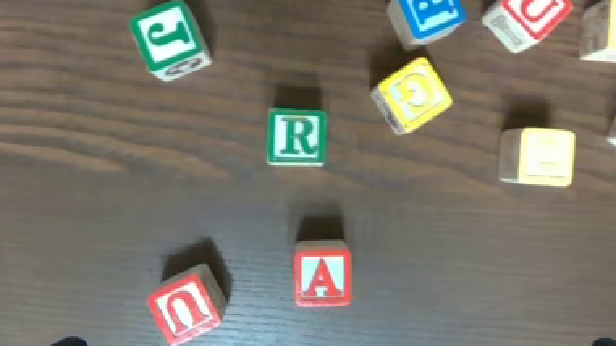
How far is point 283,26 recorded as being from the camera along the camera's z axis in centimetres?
30.3

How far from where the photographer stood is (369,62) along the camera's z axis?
30.5 centimetres

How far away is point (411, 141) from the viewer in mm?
306

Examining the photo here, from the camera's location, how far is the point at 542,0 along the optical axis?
276mm

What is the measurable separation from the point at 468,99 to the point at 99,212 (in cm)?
22.3

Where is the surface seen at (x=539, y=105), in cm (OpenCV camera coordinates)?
(13.8, -4.0, 30.7)

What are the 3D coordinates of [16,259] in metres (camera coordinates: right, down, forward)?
(-0.164, 0.049, 0.303)

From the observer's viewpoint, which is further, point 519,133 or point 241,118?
point 241,118

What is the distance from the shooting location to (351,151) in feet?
1.00

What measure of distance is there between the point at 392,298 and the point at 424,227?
0.152 feet

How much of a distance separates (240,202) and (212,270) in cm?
4.2

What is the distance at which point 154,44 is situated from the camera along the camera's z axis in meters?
0.27

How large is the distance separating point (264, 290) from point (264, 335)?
27mm

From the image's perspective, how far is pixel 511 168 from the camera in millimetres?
287

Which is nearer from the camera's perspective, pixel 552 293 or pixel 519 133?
pixel 519 133

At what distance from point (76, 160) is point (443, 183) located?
0.21 meters

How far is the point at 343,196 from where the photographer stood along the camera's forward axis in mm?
306

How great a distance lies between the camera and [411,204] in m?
0.31

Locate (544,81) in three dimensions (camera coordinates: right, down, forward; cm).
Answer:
(14.1, -5.5, 30.7)

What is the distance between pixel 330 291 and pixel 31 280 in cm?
17.1
